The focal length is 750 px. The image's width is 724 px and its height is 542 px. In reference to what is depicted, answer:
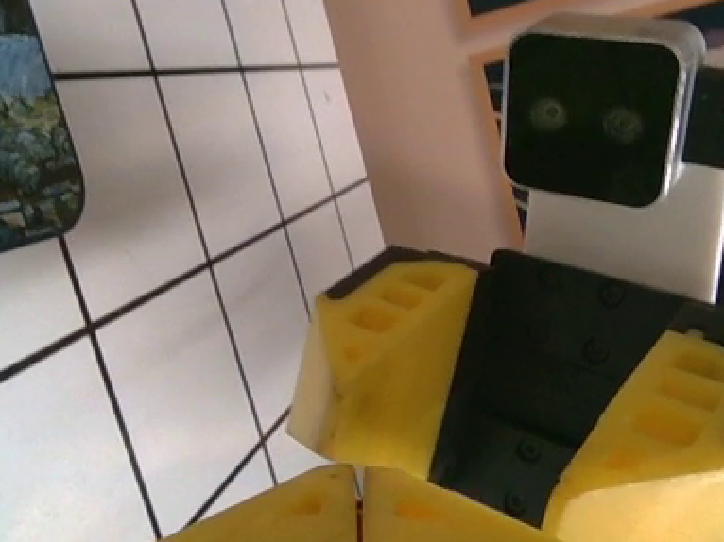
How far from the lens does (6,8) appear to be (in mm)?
172

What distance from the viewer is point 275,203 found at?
0.471 meters

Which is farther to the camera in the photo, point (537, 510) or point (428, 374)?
point (537, 510)

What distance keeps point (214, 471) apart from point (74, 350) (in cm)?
10.6

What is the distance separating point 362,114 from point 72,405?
469 millimetres

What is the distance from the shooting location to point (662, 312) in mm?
179

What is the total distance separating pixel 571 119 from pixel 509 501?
98mm

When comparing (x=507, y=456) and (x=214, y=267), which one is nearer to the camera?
(x=507, y=456)

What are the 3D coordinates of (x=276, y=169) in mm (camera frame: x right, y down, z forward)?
(-55, -67, 483)

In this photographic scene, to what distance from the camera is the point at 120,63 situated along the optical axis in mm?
340

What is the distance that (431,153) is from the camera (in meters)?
0.687

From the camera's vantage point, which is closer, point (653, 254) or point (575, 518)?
point (575, 518)

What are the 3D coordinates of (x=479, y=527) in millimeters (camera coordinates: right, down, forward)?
(12, 26, 76)

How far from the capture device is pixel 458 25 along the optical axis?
0.655 m

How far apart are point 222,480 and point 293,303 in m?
0.136

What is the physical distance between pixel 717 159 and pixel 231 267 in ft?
0.917

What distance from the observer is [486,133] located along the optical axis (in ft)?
2.209

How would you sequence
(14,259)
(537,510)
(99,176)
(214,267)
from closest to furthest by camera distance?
(537,510) → (14,259) → (99,176) → (214,267)

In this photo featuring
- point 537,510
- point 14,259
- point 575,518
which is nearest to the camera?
point 575,518

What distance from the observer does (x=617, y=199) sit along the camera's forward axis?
0.180 metres

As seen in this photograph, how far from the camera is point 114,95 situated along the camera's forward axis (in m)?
0.332

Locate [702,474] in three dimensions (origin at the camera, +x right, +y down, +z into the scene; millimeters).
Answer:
(54, 32, 121)

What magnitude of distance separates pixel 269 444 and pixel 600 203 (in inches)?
10.79
